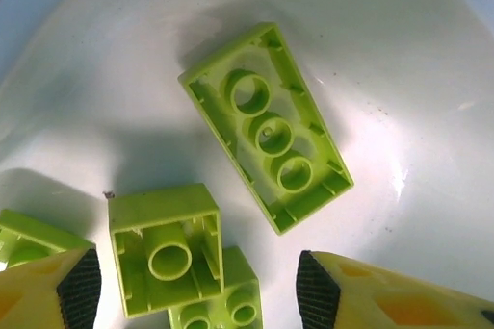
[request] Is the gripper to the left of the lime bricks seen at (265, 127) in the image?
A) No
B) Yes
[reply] B
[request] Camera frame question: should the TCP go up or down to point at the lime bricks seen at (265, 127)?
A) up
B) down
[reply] A
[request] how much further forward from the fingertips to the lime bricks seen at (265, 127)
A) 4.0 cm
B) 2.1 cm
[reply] A
